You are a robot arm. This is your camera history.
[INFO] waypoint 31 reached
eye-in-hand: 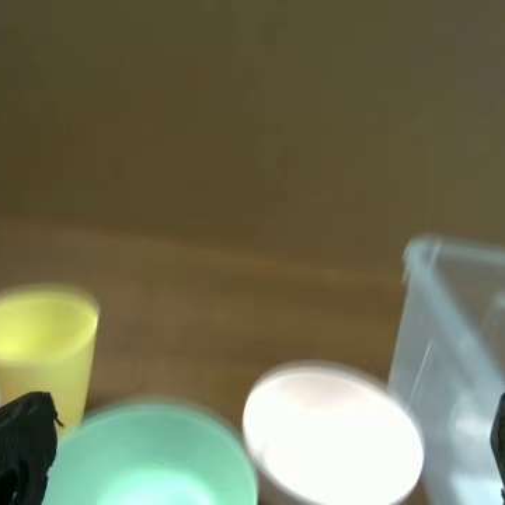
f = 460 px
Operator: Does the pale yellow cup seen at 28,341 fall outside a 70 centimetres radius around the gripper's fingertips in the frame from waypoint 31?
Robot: No
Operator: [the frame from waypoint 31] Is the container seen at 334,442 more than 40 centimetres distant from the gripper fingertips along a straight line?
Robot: No
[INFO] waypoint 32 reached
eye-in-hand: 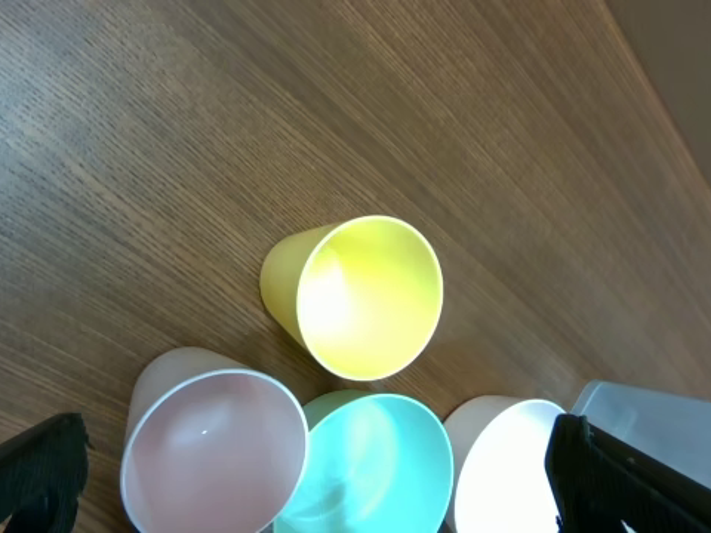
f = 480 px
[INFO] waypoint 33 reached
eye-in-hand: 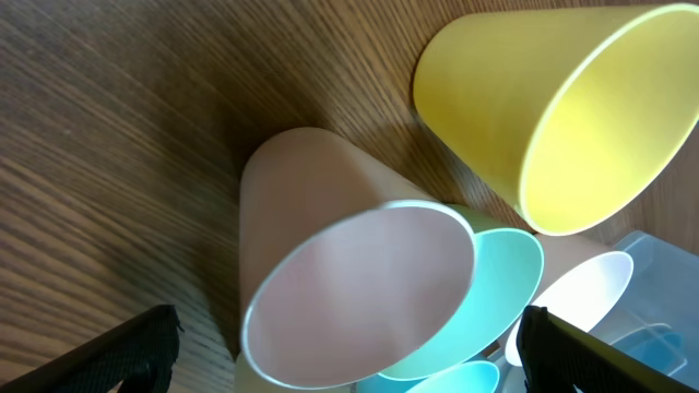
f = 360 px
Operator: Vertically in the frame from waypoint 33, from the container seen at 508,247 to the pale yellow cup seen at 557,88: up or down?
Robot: Up
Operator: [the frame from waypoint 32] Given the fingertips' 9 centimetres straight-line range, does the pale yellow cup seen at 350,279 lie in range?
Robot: No
